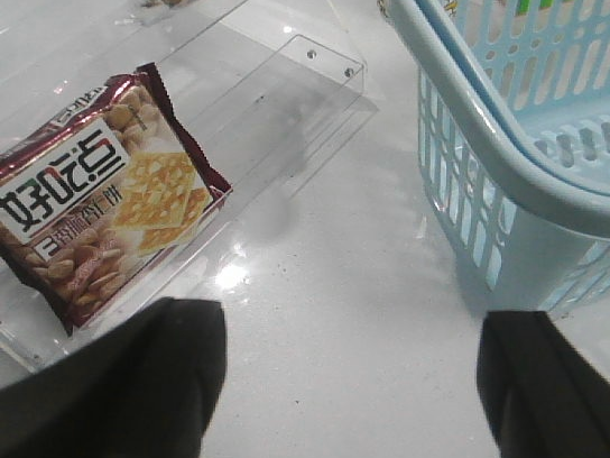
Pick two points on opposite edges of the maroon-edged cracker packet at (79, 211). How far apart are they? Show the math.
True size ≈ 13.6 cm
Opposite edges: (8, 263), (188, 134)
Size in the image = √((188 - 8)² + (263 - 134)²) = 221 px
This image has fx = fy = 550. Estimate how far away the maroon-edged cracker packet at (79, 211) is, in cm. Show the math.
Depth = focal length × true size / size in the image = 550 × 13.6 / 221 = 33.8 cm
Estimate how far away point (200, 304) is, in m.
0.109
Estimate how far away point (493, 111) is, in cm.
24.8
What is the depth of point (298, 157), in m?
0.477
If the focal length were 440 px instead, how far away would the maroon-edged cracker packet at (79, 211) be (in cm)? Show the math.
Depth = focal length × true size / size in the image = 440 × 13.6 / 221 = 27.1 cm
